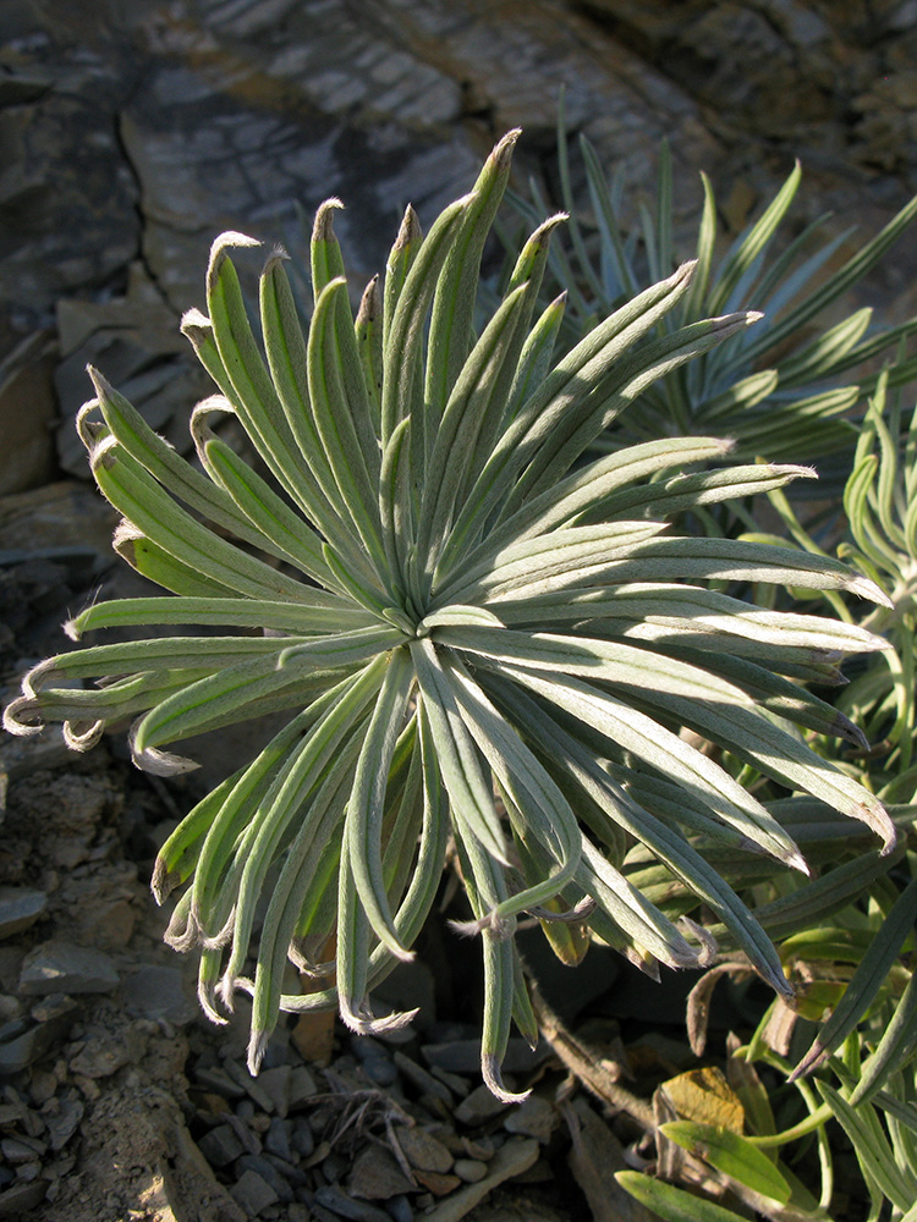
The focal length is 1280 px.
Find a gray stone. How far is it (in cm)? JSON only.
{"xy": [66, 970], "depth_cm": 27.3}
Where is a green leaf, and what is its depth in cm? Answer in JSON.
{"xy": [730, 1156], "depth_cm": 27.3}
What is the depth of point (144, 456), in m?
0.229
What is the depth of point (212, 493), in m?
0.241
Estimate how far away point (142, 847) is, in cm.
31.5
